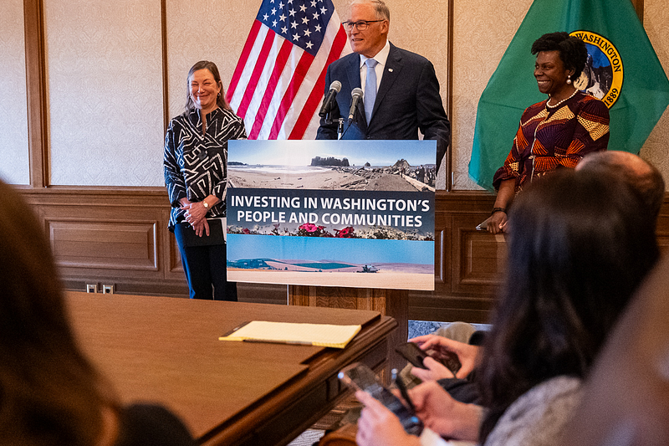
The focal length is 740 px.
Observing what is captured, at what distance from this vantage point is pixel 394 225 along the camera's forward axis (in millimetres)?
3013

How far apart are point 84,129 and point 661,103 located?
3961 mm

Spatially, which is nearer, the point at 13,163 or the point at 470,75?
the point at 470,75

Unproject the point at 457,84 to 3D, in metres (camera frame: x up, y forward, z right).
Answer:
(0.90, 4.85, 0.79)

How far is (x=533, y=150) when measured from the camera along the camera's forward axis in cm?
351

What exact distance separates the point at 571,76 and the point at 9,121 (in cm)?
429

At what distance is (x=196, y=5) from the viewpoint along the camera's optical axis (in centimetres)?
525

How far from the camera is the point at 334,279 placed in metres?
3.12

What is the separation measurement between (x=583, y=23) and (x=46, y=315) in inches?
162

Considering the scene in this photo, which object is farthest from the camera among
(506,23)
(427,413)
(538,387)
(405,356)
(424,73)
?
(506,23)

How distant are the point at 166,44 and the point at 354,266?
2.99 metres

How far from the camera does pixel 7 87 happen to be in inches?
225

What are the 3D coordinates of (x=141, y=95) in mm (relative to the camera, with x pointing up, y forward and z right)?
(935, 5430, -1418)

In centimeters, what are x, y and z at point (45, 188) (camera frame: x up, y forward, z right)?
(26, 566, -222)

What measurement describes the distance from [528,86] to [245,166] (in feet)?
6.59

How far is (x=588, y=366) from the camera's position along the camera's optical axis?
97 cm

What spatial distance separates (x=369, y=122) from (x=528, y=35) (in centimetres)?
135

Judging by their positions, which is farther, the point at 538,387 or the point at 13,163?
the point at 13,163

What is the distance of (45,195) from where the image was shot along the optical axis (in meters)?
5.69

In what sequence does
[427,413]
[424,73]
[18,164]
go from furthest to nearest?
[18,164] → [424,73] → [427,413]

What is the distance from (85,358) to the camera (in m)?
0.69

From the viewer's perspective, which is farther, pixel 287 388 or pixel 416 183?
pixel 416 183

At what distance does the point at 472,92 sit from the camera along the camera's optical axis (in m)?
4.82
